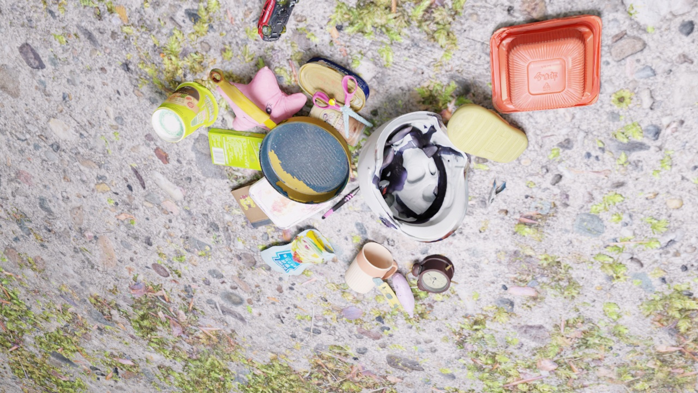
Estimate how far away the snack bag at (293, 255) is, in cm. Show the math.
Edge pixels: (271, 268), (328, 239)
Physical size: about 16.5 cm
Apparent size = sqrt((328 - 271)^2 + (268 - 239)^2) = 64 px
Focal length: about 500 px
Depth = focal length * physical size / apparent size = 500 * 16.5 / 64 = 128.9 cm
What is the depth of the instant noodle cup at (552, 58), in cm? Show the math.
Edge pixels: (490, 63), (600, 63)
Physical size: about 19.4 cm
Apparent size = 600 - 490 = 110 px
Depth = focal length * physical size / apparent size = 500 * 19.4 / 110 = 88.2 cm
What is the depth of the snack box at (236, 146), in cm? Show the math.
Edge pixels: (208, 132), (263, 138)
Physical size: about 13.0 cm
Apparent size = sqrt((263 - 208)^2 + (138 - 132)^2) = 55 px
Depth = focal length * physical size / apparent size = 500 * 13.0 / 55 = 118.2 cm
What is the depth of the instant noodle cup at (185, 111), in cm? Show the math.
Edge pixels: (152, 126), (213, 95)
Physical size: about 15.1 cm
Apparent size = sqrt((213 - 152)^2 + (126 - 95)^2) = 68 px
Depth = focal length * physical size / apparent size = 500 * 15.1 / 68 = 111.0 cm
